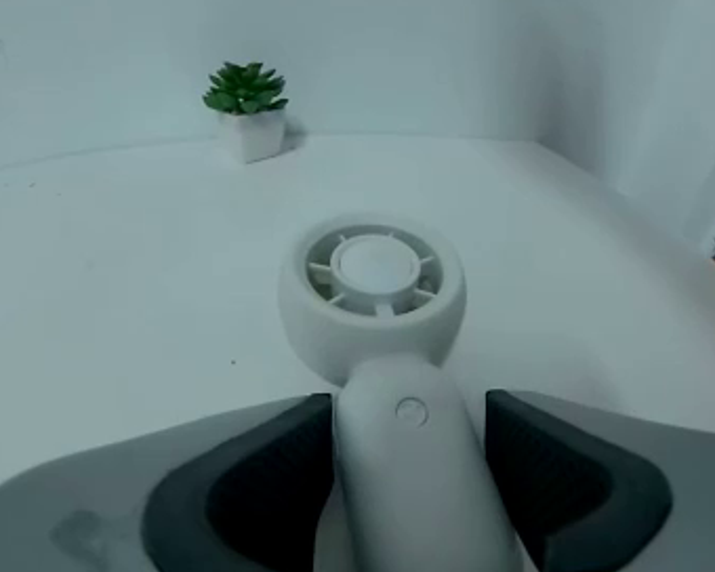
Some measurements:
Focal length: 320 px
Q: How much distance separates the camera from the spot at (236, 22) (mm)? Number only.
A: 238
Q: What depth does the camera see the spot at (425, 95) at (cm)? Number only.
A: 32.3
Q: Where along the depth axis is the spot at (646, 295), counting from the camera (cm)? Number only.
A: 16.5
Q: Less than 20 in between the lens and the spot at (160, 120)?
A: yes
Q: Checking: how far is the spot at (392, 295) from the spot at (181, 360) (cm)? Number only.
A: 9.4
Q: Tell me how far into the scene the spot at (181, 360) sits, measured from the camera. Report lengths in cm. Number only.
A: 13.0
